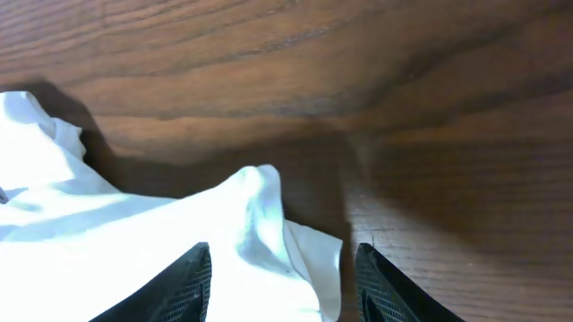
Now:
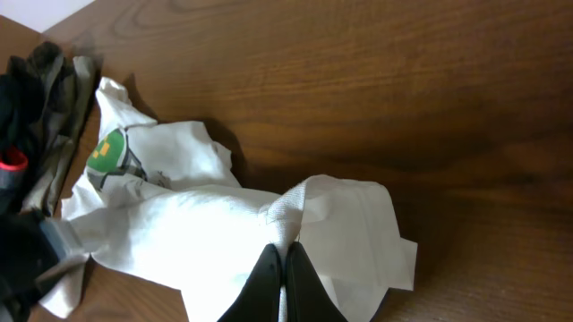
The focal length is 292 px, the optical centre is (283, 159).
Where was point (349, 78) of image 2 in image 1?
out of view
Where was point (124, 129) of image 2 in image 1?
out of view
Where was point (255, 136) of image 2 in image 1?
[111, 98]
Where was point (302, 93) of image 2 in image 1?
[161, 20]
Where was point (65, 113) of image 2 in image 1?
out of view
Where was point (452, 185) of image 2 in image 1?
[391, 126]
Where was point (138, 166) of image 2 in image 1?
out of view
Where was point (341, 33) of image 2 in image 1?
out of view
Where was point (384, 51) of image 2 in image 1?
out of view
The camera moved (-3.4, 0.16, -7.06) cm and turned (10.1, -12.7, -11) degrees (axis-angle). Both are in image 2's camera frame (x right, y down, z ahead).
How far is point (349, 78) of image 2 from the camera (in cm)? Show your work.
Match in image 1: out of view, so can't triangulate
Estimated depth ≈ 23.7 cm
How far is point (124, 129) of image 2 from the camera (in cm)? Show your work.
Match in image 1: out of view, so can't triangulate
Estimated depth ≈ 36.6 cm
